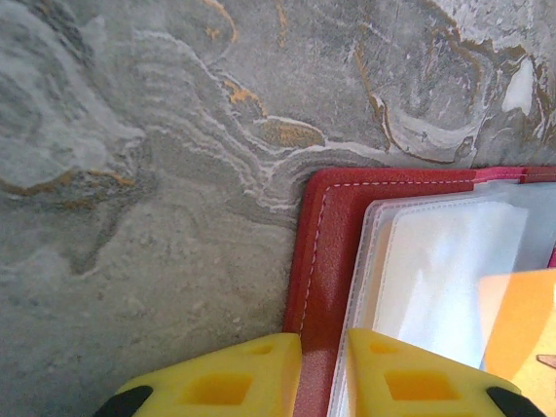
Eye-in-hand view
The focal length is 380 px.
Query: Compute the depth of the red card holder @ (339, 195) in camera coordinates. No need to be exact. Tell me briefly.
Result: The red card holder sits about 8 cm away.
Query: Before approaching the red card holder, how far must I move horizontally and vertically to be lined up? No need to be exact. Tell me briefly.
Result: Move 0 cm right and 4 cm up.
